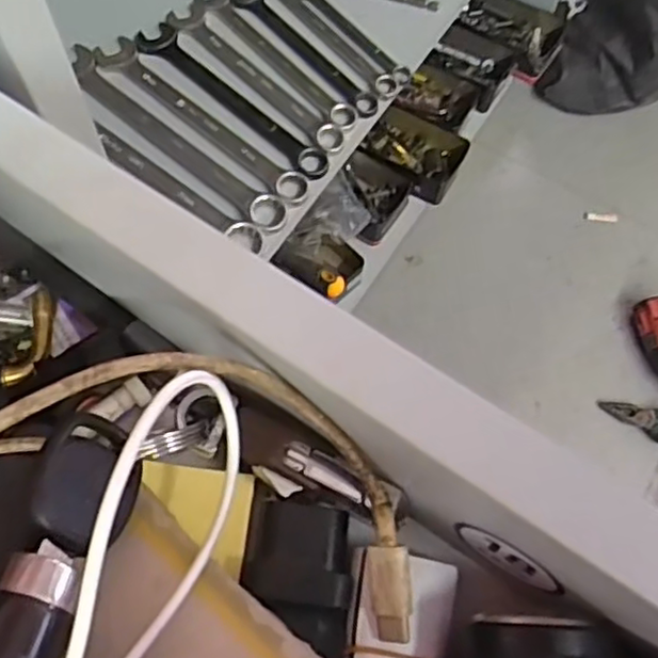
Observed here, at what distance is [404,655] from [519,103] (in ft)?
3.73

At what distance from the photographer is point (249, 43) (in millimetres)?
566

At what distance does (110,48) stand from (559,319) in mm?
695

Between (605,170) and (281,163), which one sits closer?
(281,163)

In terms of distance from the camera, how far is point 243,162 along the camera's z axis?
0.51 metres

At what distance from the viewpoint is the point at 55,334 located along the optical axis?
21.9cm

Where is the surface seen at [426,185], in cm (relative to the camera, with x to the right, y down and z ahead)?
(13.6, -20.4, 100.5)

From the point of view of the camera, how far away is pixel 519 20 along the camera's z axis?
3.730ft

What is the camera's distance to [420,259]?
1041mm

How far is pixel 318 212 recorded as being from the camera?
0.91 m

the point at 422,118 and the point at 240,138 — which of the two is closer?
the point at 240,138

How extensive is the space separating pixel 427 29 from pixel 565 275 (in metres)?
0.55

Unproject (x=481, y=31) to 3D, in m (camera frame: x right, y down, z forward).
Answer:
(0.238, -0.467, 1.115)

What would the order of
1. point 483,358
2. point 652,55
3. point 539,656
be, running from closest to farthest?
point 539,656 → point 483,358 → point 652,55

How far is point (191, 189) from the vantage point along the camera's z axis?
495 mm

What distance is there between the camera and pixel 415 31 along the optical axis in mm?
575

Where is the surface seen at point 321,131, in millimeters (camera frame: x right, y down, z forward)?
(-6, -147, 522)

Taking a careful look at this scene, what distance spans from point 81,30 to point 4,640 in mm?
539

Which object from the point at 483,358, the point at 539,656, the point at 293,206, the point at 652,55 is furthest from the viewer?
the point at 652,55

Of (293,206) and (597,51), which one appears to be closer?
(293,206)

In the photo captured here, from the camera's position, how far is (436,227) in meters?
1.04

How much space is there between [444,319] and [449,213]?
159 millimetres

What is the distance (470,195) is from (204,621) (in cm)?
96.9
